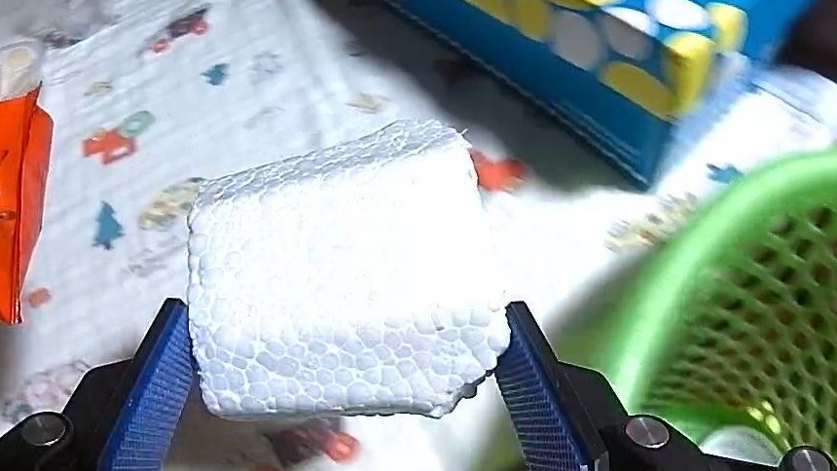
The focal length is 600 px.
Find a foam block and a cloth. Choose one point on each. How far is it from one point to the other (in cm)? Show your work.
Foam block: pixel (342, 271), depth ≈ 10.9 cm
Cloth: pixel (250, 47), depth ≈ 36.5 cm
Offset in the image plane ≈ 10.7 cm
Depth offset = 36.5 - 10.9 = 25.6 cm
Total distance = √(offset in the image plane² + depth offset²) = √(10.7² + 25.6²) = 27.7 cm
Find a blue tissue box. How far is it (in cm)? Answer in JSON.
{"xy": [634, 38], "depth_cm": 19.7}
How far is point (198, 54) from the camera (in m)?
0.37
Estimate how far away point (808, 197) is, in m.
0.18
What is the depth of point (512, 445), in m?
0.19
